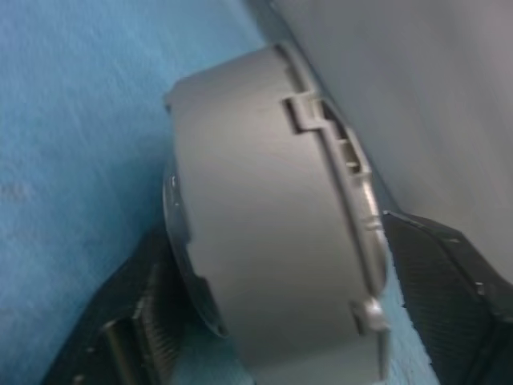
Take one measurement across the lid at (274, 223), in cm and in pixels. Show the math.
True size ≈ 5.4 cm
Edge pixels: (172, 246), (376, 202)
Size in the image = √((376 - 172)² + (246 - 202)²) = 209 px
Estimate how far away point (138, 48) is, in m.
0.166
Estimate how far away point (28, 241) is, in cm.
7.8
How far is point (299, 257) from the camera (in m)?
0.065
